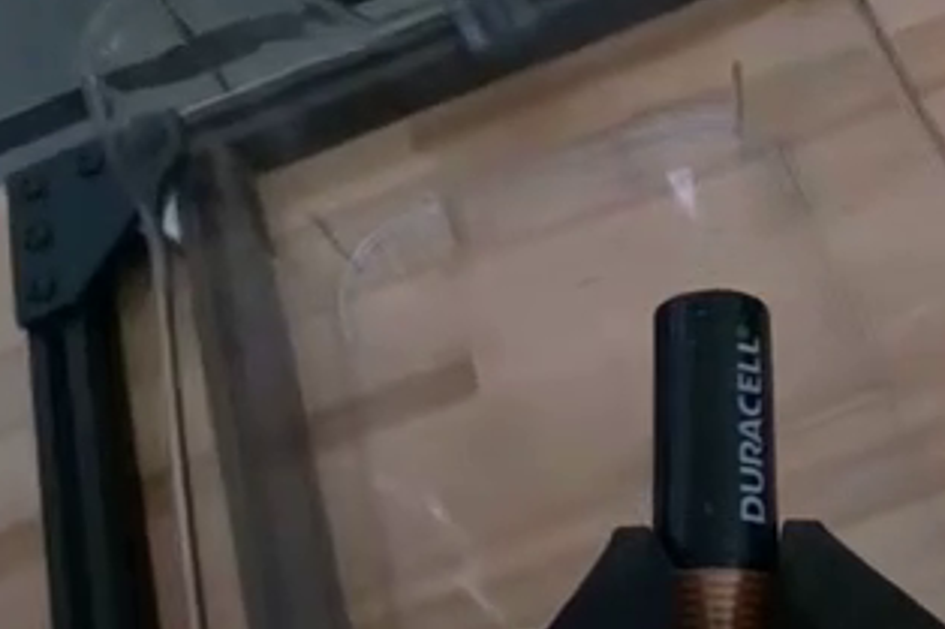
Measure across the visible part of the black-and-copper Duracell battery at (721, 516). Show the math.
True size ≈ 1.3 cm
Edge pixels: (654, 516), (777, 516)
Size in the image = 777 - 654 = 123 px
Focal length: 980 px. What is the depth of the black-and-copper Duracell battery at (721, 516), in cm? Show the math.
Distance = focal length · true size / size in the image = 980 · 1.3 / 123 = 10.4 cm
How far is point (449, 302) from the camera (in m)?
0.294
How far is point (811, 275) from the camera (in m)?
0.276
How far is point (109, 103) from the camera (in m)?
0.298
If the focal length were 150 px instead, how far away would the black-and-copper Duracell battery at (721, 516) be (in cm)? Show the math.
Distance = focal length · true size / size in the image = 150 · 1.3 / 123 = 1.6 cm
